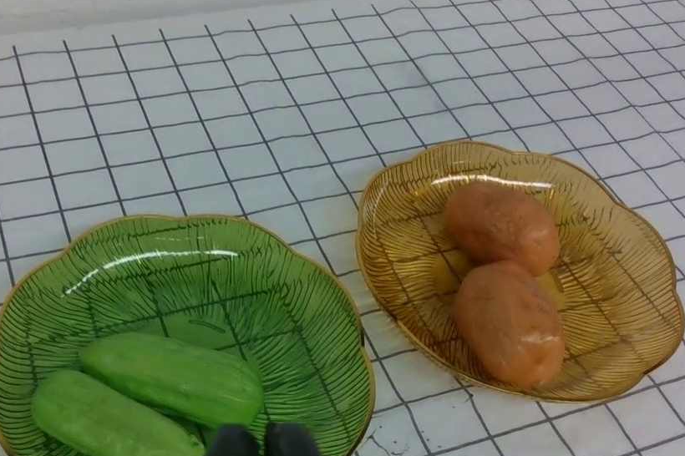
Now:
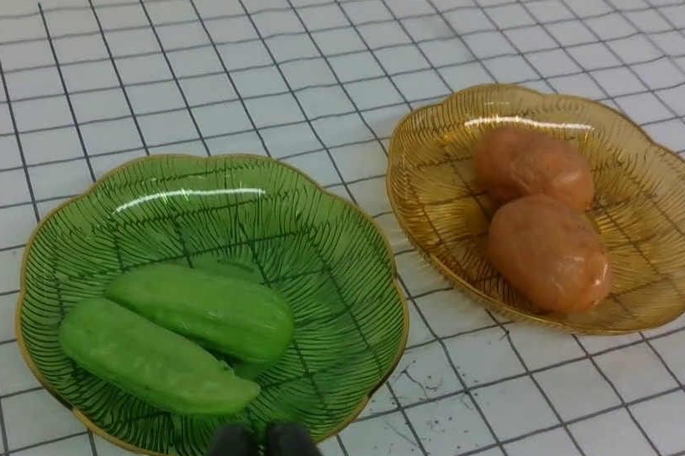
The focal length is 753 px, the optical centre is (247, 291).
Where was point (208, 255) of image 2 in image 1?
[180, 315]
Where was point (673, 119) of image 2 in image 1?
[638, 172]
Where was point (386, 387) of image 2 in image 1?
[353, 455]
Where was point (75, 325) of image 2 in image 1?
[48, 399]
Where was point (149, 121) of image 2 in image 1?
[124, 172]
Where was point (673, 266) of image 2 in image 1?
[633, 327]
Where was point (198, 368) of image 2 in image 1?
[168, 444]
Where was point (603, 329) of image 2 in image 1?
[561, 398]
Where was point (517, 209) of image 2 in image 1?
[480, 275]
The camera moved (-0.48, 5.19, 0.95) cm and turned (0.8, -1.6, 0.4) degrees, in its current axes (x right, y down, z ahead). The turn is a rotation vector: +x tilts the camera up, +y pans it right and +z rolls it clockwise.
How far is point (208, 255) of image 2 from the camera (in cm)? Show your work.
Same point in image 1: (180, 315)
Lens distortion: small
Without the rotation = (180, 315) rotated by (-0.8, 1.6, -0.4) degrees = (201, 326)
Parallax in y = 326 - 255 = 71 px
Pixels from centre = 326 - 291 = 35 px
Depth = (focal length * move down - pixels from centre * move ahead) / parallax = (753 * 5.19 - 35 * 0.95) / 71 = (3908.07 - 33.25) / 71 = 3874.82 / 71 = 54.6 cm
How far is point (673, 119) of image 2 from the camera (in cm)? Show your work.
Same point in image 1: (638, 172)
Lens distortion: small
Without the rotation = (638, 172) rotated by (-0.8, 1.6, -0.4) degrees = (663, 178)
Parallax in y = 178 - 119 = 59 px
Pixels from centre = 178 - 291 = -113 px
Depth = (focal length * move down - pixels from centre * move ahead) / parallax = (753 * 5.19 - (-113) * 0.95) / 59 = (3908.07 - (-107.35)) / 59 = 4015.42 / 59 = 68.1 cm
